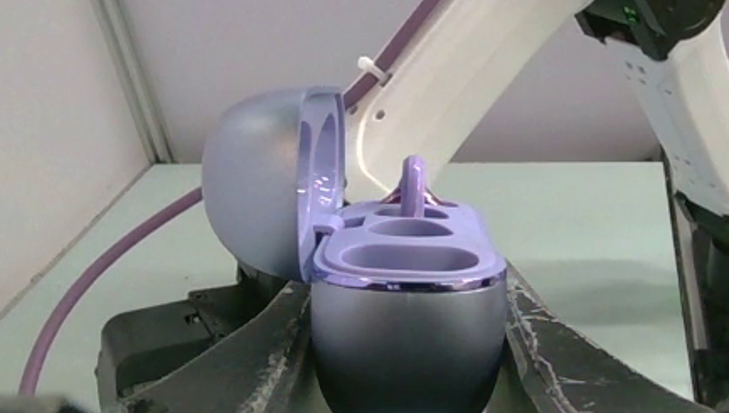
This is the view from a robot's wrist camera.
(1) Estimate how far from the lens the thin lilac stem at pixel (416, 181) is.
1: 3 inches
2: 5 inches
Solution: 2
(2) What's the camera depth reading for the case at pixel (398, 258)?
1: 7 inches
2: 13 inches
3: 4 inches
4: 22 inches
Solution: 3
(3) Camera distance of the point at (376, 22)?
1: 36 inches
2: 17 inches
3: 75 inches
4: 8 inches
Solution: 1
